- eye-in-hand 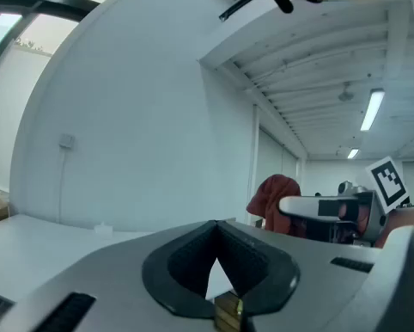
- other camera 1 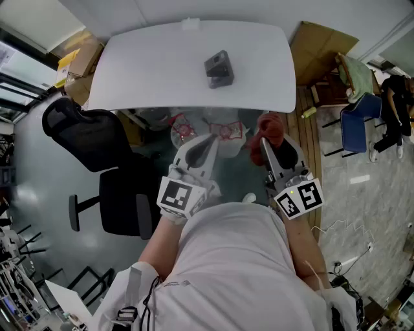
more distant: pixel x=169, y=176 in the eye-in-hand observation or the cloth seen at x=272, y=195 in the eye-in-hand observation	pixel x=169, y=176 in the eye-in-hand observation
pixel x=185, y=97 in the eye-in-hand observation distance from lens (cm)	104.6
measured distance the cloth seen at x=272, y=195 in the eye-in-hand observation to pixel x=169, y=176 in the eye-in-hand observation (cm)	89.1
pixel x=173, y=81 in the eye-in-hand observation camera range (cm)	96.3
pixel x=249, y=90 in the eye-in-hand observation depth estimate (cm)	152.0
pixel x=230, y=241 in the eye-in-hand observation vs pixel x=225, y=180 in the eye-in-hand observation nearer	pixel x=230, y=241 in the eye-in-hand observation
